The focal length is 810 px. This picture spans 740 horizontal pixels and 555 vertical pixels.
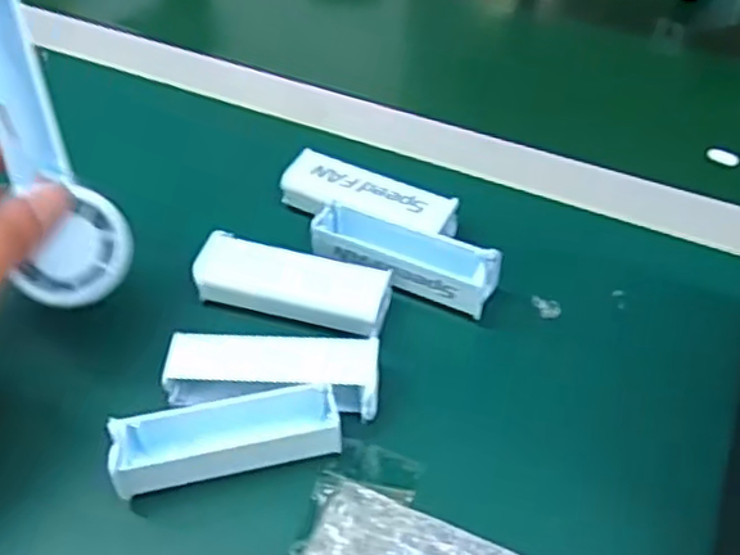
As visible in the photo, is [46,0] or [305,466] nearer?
[305,466]

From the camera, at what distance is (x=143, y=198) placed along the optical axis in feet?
1.439

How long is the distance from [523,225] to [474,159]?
5.1cm

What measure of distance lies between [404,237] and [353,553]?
0.560ft

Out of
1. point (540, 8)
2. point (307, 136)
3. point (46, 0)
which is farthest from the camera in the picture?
point (46, 0)

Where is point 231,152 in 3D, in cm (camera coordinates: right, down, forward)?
(-7.9, -7.2, 46.6)

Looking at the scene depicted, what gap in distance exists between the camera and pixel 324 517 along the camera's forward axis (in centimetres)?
36.2

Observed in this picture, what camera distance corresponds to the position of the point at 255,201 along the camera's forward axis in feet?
1.573

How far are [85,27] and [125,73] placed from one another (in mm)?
29

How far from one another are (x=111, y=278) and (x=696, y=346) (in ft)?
0.975

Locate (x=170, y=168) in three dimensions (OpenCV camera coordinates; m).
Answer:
(-0.110, -0.060, 0.445)

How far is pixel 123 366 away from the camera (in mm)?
431

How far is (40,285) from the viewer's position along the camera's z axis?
1.270 feet

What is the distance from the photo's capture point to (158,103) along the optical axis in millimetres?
432

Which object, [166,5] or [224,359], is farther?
[166,5]

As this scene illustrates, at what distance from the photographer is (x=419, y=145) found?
487mm

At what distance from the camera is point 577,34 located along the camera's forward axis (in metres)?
1.108

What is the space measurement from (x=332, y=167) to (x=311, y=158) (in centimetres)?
1.5

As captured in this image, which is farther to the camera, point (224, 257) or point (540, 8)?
point (540, 8)

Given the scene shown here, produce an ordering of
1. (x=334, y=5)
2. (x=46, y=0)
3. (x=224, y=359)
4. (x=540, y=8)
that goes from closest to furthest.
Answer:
(x=224, y=359), (x=540, y=8), (x=334, y=5), (x=46, y=0)

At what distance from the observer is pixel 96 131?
1.352 feet

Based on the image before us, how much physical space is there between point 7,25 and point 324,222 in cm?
18.0

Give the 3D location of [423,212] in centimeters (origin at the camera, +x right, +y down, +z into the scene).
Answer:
(3.0, -3.7, 45.5)
